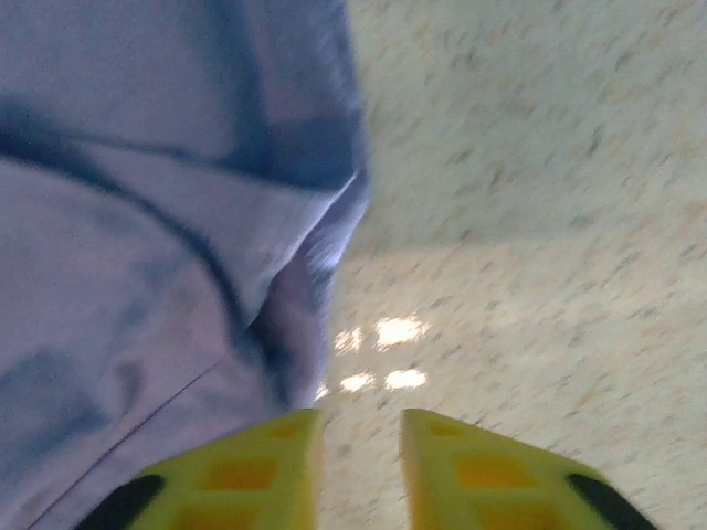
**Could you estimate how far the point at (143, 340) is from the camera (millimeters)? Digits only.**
134

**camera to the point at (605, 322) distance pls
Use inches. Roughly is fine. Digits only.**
6

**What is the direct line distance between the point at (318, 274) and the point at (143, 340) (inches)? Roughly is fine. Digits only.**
2

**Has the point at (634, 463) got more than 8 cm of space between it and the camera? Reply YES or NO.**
YES.

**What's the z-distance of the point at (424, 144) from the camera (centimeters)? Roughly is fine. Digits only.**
13

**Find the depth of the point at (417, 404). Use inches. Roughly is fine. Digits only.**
6

